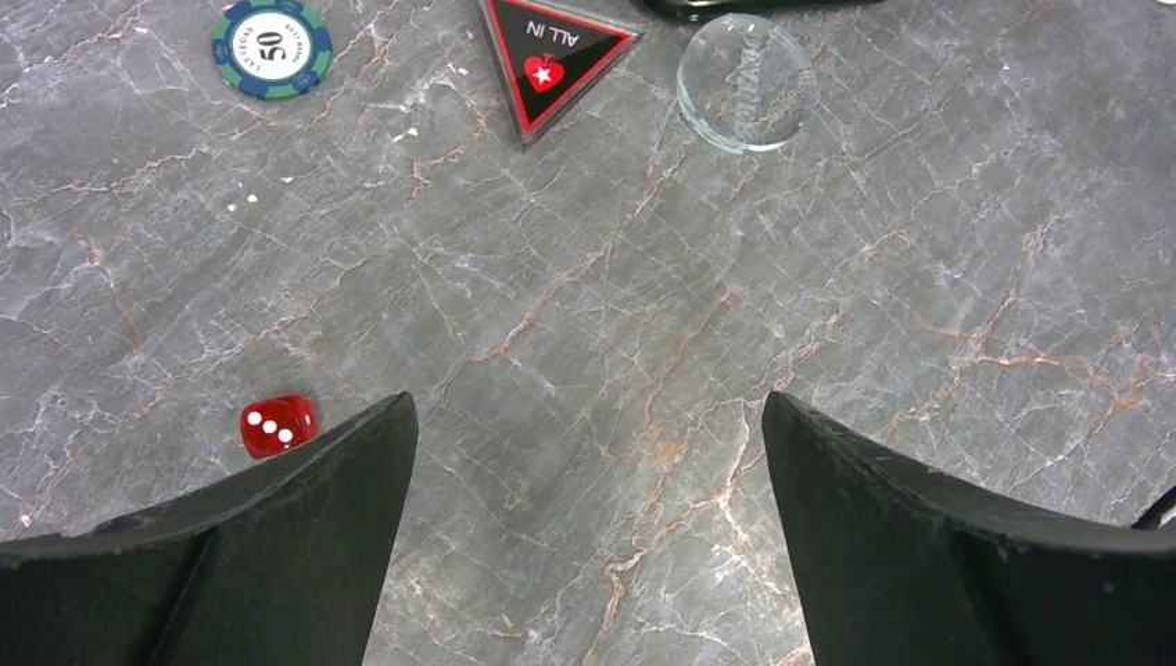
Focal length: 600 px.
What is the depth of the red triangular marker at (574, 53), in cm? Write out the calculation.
Physical size ≈ 5.7 cm
Edge pixels: (501, 75), (638, 35)
Apparent size = sqrt((638 - 501)^2 + (75 - 35)^2) = 143 px
Distance = focal length * physical size / apparent size = 600 * 5.7 / 143 = 23.9 cm
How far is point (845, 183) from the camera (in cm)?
25.0
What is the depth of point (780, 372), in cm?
23.4
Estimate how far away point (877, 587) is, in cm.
9.1
